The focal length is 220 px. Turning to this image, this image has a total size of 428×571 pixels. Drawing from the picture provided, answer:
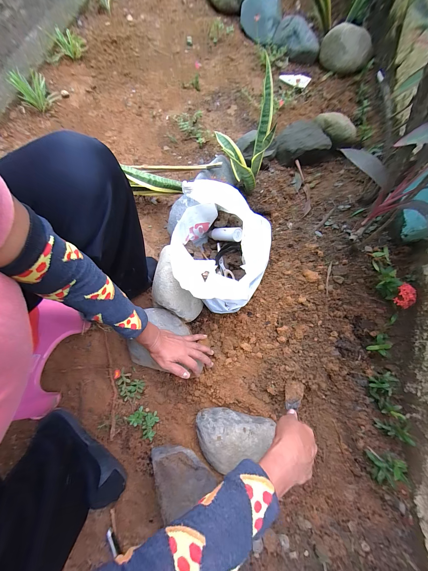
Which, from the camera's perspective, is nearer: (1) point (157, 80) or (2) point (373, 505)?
(2) point (373, 505)

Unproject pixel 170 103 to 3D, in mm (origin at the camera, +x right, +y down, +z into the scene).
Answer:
(-181, -761, 902)

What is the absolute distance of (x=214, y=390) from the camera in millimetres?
589

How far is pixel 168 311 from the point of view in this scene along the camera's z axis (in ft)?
1.910

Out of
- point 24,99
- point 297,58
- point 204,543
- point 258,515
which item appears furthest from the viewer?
point 297,58

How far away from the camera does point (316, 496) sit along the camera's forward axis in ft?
1.687

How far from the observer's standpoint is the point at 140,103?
86.5cm

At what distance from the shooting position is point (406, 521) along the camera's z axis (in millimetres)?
478

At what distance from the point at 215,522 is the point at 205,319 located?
1.422ft

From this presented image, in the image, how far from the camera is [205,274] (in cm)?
46.5

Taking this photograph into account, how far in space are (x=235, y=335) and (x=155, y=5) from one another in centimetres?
165.6

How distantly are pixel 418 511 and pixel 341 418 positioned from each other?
0.676ft

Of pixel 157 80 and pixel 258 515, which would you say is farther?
pixel 157 80

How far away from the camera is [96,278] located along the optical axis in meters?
0.326

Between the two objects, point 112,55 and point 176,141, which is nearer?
point 176,141

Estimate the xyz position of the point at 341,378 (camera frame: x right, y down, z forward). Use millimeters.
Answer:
(332, 243, 562)

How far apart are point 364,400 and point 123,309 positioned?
2.095ft

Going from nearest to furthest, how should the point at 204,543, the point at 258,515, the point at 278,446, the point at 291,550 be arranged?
the point at 204,543, the point at 258,515, the point at 278,446, the point at 291,550

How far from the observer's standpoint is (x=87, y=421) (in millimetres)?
563

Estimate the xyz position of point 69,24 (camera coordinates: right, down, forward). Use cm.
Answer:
(-65.7, -118.2, 97.7)

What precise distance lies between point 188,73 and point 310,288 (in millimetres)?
1036

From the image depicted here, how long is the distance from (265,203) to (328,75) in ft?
2.346

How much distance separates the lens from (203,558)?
0.687ft
